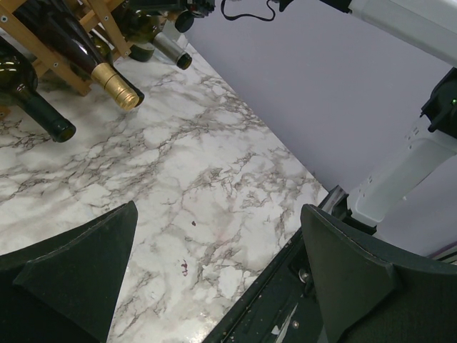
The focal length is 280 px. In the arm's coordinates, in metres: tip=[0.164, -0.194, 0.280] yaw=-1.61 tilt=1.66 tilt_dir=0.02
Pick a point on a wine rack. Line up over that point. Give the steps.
Wine rack: at (93, 12)
Where the gripper would land: (99, 339)
Offset right in the image ≈ -0.173 m
Offset up in the image ≈ 0.371 m
Image right, in the arm's axes = (cos(yaw), sin(yaw)) = (cos(-1.61), sin(-1.61)) = (-0.039, -0.999)
Image up, in the arm's axes = (-sin(yaw), cos(yaw)) = (0.999, -0.039)
Move = offset right * image right + offset up * image up = -0.173 * (-0.039, -0.999) + 0.371 * (0.999, -0.039) = (0.377, 0.158) m
Target = tip + move = (0.164, -0.194) + (0.377, 0.158) = (0.541, -0.036) m
Distance to move = sqrt(0.377^2 + 0.158^2) = 0.409 m
Lined up before moving (within 0.02 m)? 0.409 >= 0.02, so no
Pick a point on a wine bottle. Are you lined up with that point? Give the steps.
Wine bottle: at (18, 75)
Where the gripper would land: (99, 339)
Offset right in the image ≈ -0.206 m
Offset up in the image ≈ 0.243 m
Image right, in the arm's axes = (cos(yaw), sin(yaw)) = (cos(-1.61), sin(-1.61)) = (-0.039, -0.999)
Image up, in the arm's axes = (-sin(yaw), cos(yaw)) = (0.999, -0.039)
Move = offset right * image right + offset up * image up = -0.206 * (-0.039, -0.999) + 0.243 * (0.999, -0.039) = (0.251, 0.196) m
Target = tip + move = (0.164, -0.194) + (0.251, 0.196) = (0.415, 0.002) m
Distance to move = sqrt(0.251^2 + 0.196^2) = 0.318 m
Lined up (within 0.02 m)? 0.318 >= 0.02, so no
